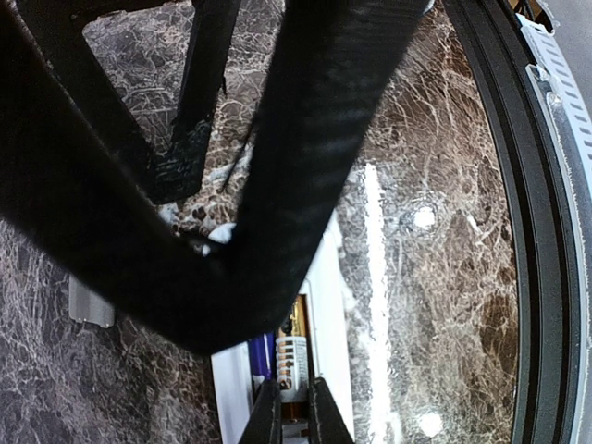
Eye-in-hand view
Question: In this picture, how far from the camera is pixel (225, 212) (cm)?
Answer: 13.0

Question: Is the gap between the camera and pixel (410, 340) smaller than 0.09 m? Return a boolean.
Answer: False

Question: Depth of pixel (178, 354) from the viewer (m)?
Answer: 0.115

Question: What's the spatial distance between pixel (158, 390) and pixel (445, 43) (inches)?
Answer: 9.7

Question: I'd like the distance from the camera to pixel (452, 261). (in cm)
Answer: 13.1

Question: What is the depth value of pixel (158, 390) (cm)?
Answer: 11.0

